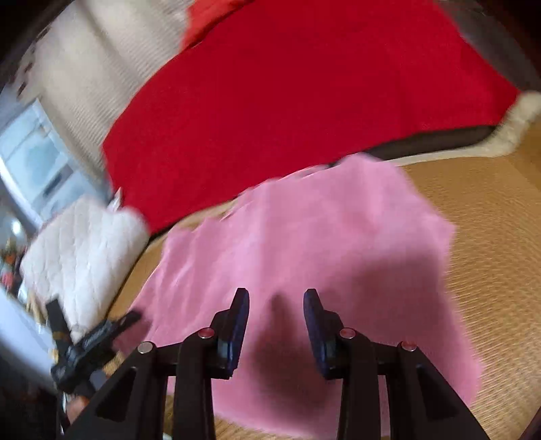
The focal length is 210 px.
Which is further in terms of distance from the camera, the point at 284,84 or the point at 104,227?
the point at 104,227

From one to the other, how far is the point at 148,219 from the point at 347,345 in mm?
691

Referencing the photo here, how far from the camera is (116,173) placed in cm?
63.7

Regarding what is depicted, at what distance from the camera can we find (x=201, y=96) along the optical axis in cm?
41.4

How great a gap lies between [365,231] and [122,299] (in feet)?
1.92

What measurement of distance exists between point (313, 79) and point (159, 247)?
0.55m

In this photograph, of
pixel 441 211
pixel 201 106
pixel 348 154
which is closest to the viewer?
pixel 441 211

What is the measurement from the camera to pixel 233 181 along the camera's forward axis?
0.45m

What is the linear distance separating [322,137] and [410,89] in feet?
0.67

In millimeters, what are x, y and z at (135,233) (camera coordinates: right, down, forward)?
(-441, -17, 551)

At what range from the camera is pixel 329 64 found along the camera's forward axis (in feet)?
0.95

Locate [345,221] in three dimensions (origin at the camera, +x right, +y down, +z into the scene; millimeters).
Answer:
(67, -17, 189)

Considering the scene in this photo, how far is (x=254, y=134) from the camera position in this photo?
0.40 metres

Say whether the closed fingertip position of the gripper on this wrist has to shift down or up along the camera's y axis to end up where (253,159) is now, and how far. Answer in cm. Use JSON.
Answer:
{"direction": "up", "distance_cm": 20.3}

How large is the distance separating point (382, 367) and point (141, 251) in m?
0.70

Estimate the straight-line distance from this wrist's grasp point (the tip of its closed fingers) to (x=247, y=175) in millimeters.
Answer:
353

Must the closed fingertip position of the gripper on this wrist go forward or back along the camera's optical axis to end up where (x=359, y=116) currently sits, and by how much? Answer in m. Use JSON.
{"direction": "forward", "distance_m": 0.175}

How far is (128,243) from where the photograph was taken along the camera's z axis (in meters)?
0.53

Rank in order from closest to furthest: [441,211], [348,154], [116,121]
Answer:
[441,211] → [348,154] → [116,121]

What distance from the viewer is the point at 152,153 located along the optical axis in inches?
20.52

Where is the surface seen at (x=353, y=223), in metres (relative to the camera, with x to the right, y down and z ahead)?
(0.073, -0.014, 0.184)

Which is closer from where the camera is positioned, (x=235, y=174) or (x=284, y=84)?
(x=284, y=84)

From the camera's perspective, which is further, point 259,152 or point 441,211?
point 259,152

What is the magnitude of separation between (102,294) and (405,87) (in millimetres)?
857

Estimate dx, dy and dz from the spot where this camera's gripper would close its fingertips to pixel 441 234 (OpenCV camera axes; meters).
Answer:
(0.153, -0.041, 0.019)

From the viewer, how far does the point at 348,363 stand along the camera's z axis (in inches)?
2.47

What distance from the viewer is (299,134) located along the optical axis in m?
0.36
